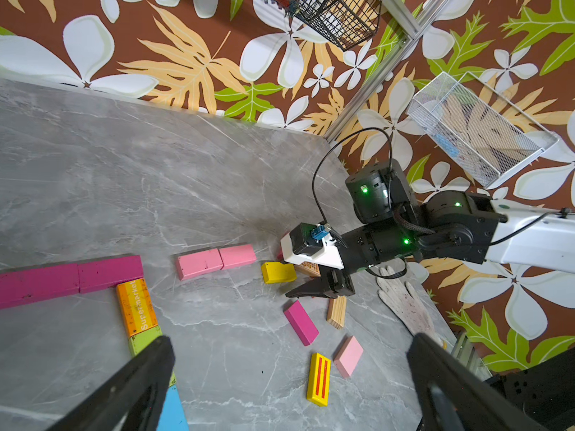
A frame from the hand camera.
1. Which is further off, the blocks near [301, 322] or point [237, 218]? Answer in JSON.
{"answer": "point [237, 218]"}
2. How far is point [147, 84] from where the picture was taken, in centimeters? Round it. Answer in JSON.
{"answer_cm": 49}
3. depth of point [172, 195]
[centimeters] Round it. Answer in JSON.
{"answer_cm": 40}
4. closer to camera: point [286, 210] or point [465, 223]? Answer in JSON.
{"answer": "point [465, 223]"}
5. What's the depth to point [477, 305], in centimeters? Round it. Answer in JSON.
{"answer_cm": 66}
